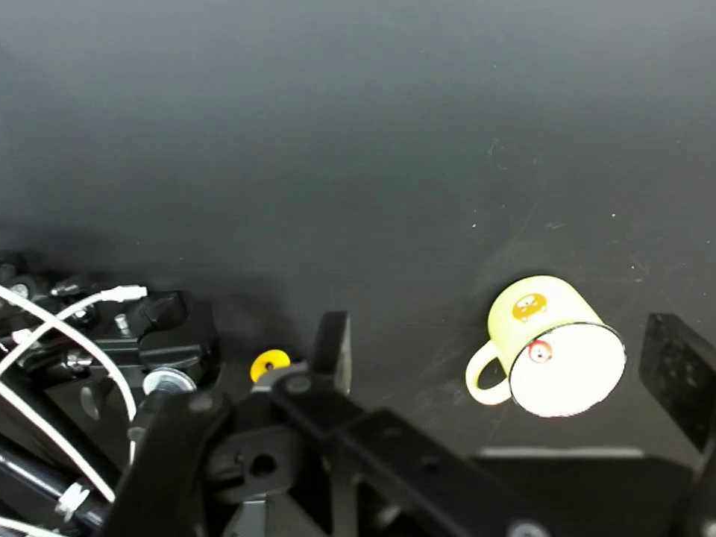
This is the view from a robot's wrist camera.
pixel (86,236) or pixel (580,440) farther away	Pixel (580,440).
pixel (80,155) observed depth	40.6 cm.
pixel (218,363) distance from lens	41.5 cm.
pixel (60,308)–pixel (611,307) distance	46.1 cm.
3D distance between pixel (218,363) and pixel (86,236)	14.2 cm.
